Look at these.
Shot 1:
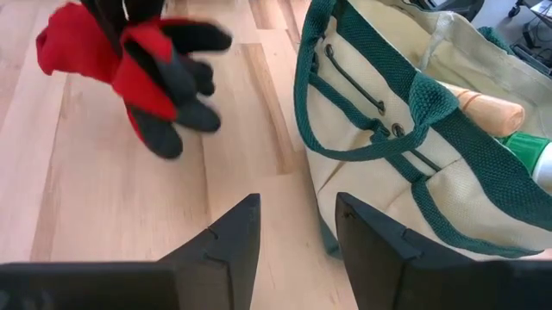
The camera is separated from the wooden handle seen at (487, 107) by 0.134 metres.
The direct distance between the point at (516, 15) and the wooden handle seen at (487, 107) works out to 2.987 metres.
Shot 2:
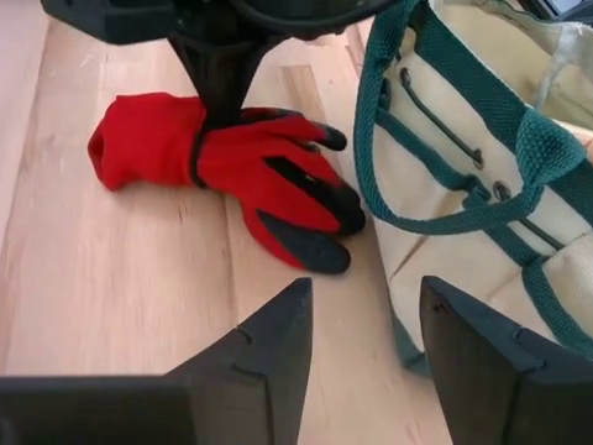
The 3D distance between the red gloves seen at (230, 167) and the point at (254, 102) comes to 0.110 metres.
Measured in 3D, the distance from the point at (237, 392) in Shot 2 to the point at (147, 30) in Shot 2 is 0.180 metres.
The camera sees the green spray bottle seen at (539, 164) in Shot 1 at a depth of 0.146 metres.
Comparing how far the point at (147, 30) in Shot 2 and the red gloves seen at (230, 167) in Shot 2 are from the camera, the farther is the red gloves seen at (230, 167) in Shot 2.
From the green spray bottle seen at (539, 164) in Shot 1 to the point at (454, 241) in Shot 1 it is 0.059 metres.
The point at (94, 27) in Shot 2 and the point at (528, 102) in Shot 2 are 0.230 metres apart.
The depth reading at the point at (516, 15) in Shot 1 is 2.217 metres.
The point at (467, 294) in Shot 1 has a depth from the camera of 0.044 metres.
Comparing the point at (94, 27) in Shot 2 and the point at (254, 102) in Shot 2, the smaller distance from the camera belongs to the point at (94, 27) in Shot 2.
